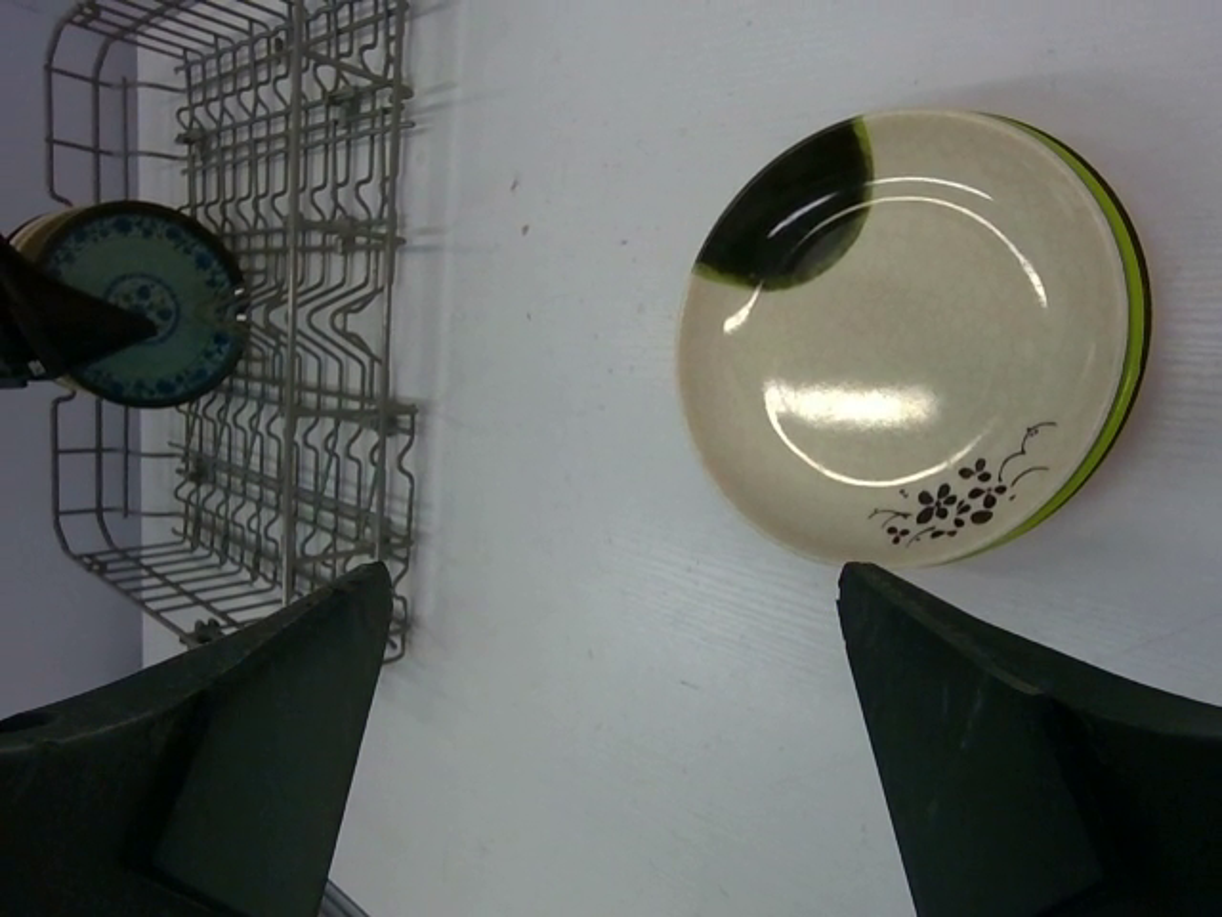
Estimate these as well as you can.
Operator: For the plate at (913, 325) to end up at the rack at (287, 476), does it shift right or left?
Robot: left
Operator: versus the plate at (913, 325), is the rack at (287, 476) farther or closer in camera depth?
Robot: farther
Operator: Is the plate at (913, 325) more than 90 mm wide?
Robot: yes
